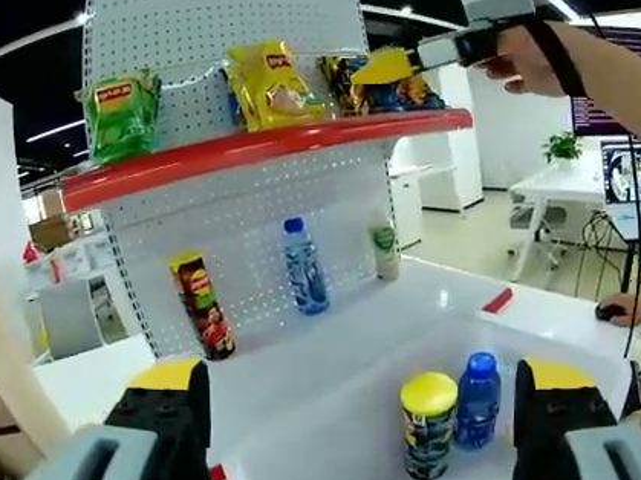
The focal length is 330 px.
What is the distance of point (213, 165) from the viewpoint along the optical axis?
1.160 ft

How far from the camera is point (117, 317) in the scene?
3029 mm

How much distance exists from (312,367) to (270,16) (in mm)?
752

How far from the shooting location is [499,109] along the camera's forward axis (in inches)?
161.67

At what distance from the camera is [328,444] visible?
14.12 inches

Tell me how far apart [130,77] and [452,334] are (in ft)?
2.063

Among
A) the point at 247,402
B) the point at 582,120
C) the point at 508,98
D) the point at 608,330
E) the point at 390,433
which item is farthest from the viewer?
the point at 508,98

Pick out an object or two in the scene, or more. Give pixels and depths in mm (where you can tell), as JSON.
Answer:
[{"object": "water bottle", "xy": [303, 268]}, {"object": "tall snack can", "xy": [199, 304], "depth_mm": 544}, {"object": "green chip bag", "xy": [120, 115], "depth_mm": 344}, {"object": "yellow chip bag", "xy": [266, 86], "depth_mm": 450}, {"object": "small green bottle", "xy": [384, 252], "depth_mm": 757}, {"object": "yellow-lidded can", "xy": [429, 425], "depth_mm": 332}]

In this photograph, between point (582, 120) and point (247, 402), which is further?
point (582, 120)

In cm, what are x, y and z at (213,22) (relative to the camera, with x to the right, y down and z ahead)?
(-25.4, -46.8, 56.6)

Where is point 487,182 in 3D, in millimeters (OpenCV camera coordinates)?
(2702, -907, 4690)

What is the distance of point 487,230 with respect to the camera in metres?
3.391

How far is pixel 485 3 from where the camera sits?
19.0cm

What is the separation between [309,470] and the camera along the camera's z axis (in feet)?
1.124

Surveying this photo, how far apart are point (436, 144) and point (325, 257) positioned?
154.60 inches

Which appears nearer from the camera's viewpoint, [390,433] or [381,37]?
[390,433]

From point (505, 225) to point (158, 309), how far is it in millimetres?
3729

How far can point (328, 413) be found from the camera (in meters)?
0.363
